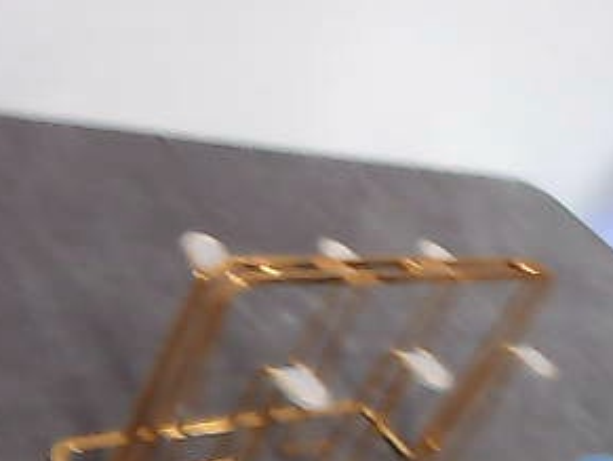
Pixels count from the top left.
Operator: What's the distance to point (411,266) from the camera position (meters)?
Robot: 0.470
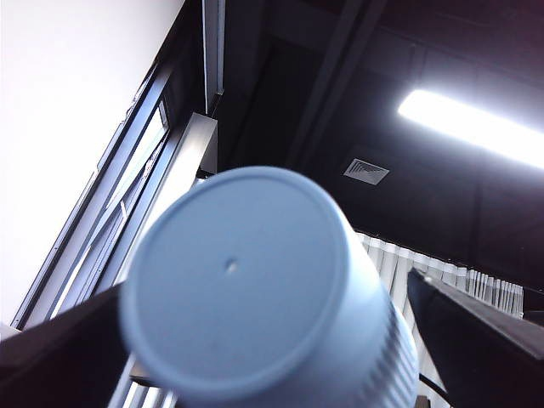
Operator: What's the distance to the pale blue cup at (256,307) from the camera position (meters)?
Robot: 0.084
